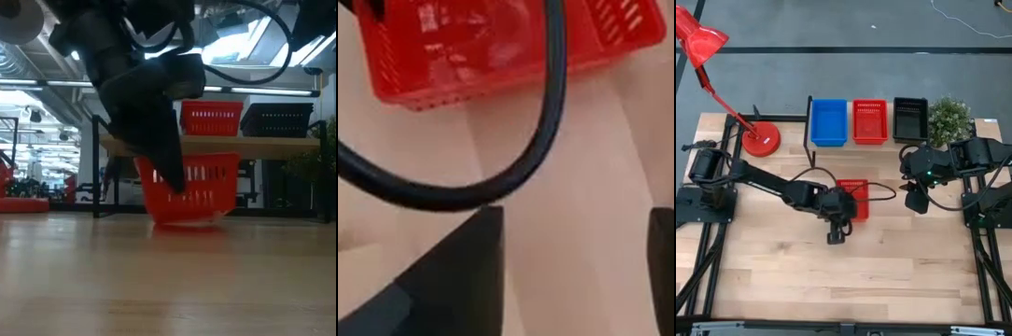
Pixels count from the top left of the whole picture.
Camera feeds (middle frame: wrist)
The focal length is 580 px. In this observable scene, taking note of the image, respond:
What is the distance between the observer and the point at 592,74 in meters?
0.35

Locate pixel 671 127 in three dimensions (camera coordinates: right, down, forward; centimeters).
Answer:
(10.0, -2.4, 34.5)

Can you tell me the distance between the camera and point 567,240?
342mm

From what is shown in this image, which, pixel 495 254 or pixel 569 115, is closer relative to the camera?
pixel 495 254

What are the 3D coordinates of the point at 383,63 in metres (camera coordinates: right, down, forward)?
(-0.065, -0.056, 0.307)

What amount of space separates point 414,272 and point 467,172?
0.895 feet

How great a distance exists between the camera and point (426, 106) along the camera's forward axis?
0.33m

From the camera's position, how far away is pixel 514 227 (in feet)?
1.13

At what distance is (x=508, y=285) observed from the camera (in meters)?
0.34

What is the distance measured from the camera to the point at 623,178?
0.34 meters

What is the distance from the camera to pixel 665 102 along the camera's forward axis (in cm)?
34.7

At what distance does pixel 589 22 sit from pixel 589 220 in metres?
0.12

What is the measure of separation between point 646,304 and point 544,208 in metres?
0.08

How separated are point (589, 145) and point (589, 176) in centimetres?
1.8

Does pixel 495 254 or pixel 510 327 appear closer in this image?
pixel 495 254

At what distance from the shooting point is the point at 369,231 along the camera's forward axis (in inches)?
13.76

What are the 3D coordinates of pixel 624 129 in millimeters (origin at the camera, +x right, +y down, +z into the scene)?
(72, -23, 347)

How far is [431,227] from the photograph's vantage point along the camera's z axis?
0.35 meters

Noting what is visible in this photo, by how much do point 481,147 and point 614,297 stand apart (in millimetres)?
117

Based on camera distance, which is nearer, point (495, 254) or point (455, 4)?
point (495, 254)
